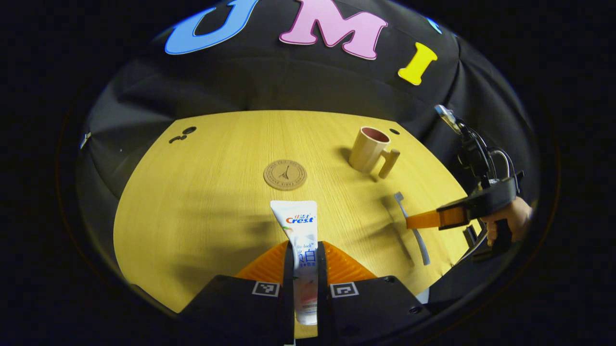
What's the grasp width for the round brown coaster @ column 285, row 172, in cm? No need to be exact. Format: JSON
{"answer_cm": 9}

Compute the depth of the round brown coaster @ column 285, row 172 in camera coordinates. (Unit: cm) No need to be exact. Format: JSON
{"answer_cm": 33}

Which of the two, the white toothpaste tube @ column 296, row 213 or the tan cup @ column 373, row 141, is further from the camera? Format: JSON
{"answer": "tan cup"}

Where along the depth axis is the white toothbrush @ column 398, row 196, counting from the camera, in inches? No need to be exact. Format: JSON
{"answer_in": 13}

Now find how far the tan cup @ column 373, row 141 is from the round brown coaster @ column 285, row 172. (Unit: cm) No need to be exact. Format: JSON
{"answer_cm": 20}

